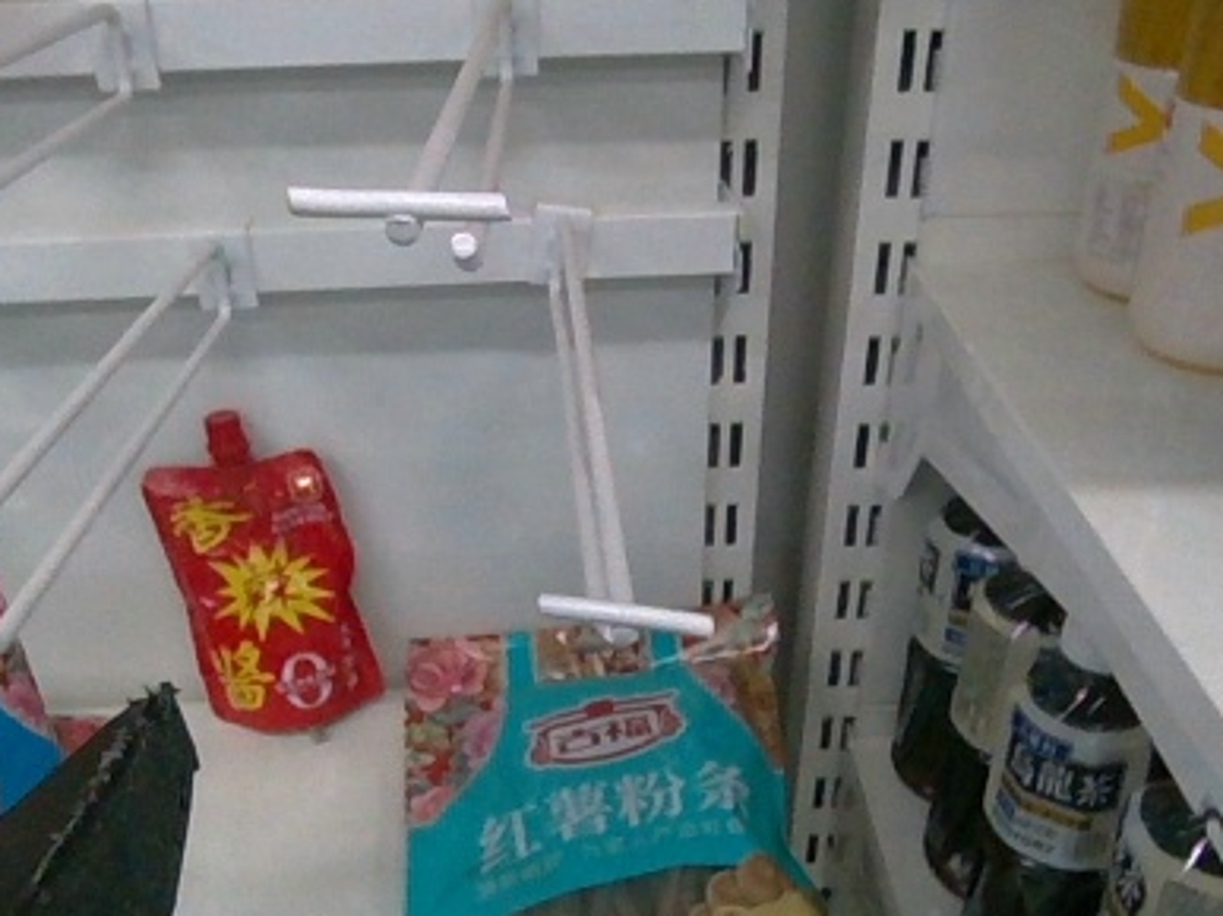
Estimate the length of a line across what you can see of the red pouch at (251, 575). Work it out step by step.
Actual size ≈ 8.9 cm
Edge pixels: (183, 598), (348, 544)
Size in pixels = √((348 − 183)² + (598 − 544)²) = 174 px
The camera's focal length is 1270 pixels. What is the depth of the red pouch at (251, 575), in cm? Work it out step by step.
Depth = focal length × actual size ÷ size in pixels = 1270 × 8.9 ÷ 174 = 65.0 cm
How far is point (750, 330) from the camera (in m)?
0.63
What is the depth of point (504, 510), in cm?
66.1
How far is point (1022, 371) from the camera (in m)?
0.50
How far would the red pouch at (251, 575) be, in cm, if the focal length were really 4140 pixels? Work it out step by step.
Depth = focal length × actual size ÷ size in pixels = 4140 × 8.9 ÷ 174 = 211.8 cm
